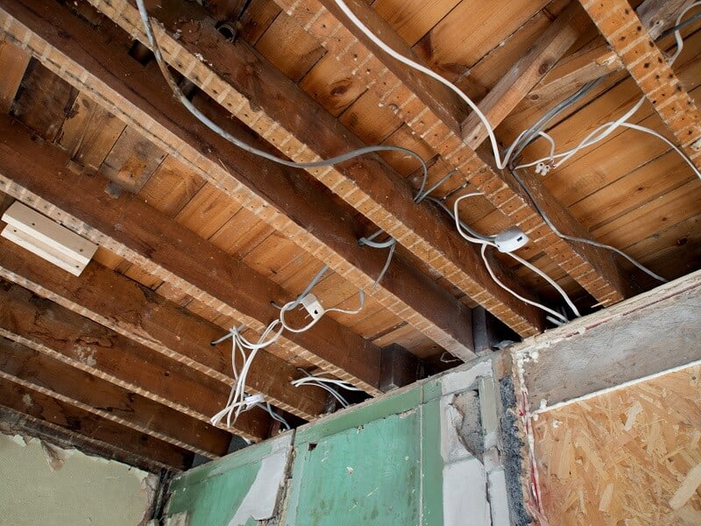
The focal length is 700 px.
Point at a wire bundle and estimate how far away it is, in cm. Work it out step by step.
Position in the image: (326, 385)
Endpoints: (293, 380), (361, 390)
Size in pixels = sqrt((361 - 293)^2 + (390 - 380)^2) = 69 px
True size ≈ 29.4 cm
Depth = focal length * true size / size in pixels = 700 * 29.4 / 69 = 298.3 cm
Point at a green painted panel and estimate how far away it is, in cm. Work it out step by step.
Position in the image: (360, 415)
Endpoints: (294, 438), (421, 394)
Size in pixels = sqrt((421 - 294)^2 + (438 - 394)^2) = 134 px
True size ≈ 53.5 cm
Depth = focal length * true size / size in pixels = 700 * 53.5 / 134 = 279.5 cm
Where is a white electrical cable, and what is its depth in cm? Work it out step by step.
Position in the image: (516, 259)
Endpoints: (453, 211), (577, 316)
Size in pixels = sqrt((577 - 453)^2 + (316 - 211)^2) = 162 px
True size ≈ 50.8 cm
Depth = focal length * true size / size in pixels = 700 * 50.8 / 162 = 219.5 cm
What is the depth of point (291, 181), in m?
2.143
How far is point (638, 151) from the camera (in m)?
2.055
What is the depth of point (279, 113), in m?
1.875
